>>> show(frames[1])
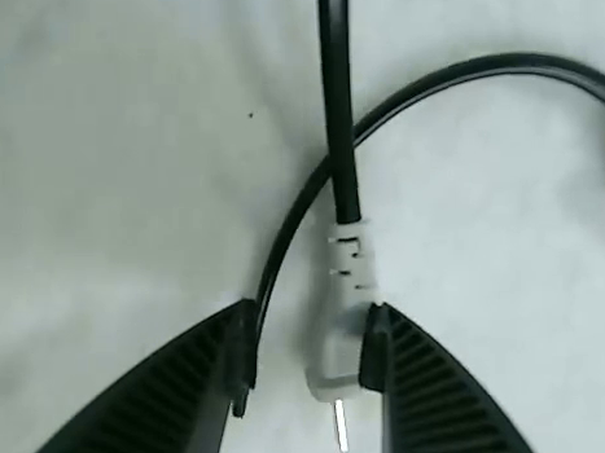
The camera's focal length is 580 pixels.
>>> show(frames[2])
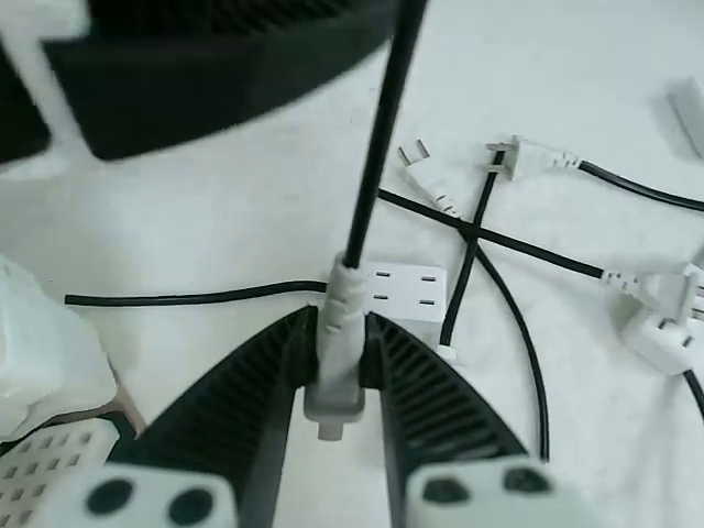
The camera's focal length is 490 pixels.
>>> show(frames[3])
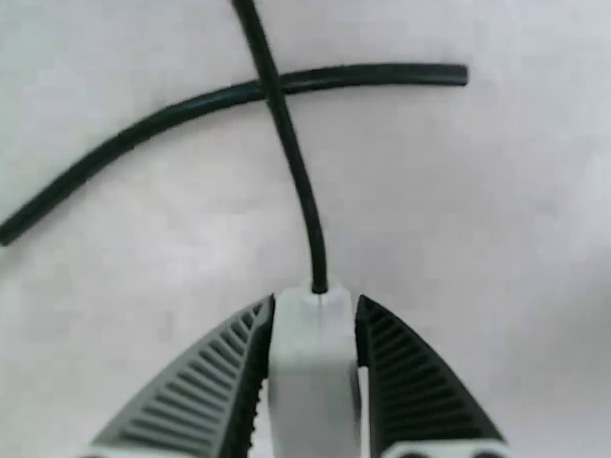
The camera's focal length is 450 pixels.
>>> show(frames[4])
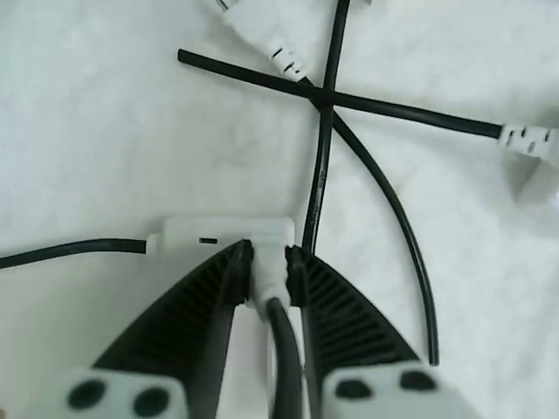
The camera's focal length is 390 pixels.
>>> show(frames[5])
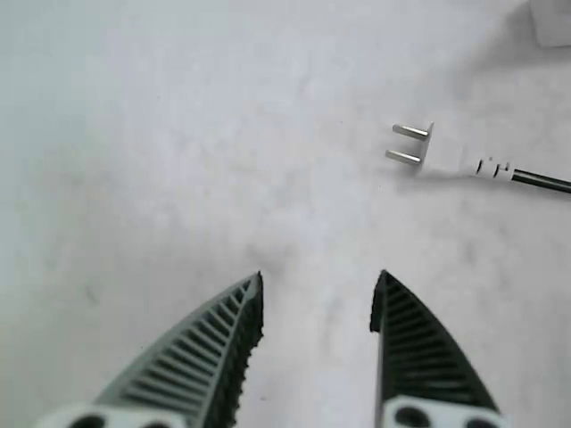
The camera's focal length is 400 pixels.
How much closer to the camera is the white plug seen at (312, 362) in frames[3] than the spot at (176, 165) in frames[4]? 5 cm
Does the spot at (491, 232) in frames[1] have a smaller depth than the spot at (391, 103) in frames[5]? yes
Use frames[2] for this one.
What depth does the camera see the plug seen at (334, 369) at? 13 cm
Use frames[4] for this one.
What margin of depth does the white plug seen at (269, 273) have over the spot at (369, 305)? 2 cm
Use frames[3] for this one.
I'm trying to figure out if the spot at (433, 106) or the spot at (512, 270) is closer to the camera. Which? the spot at (433, 106)
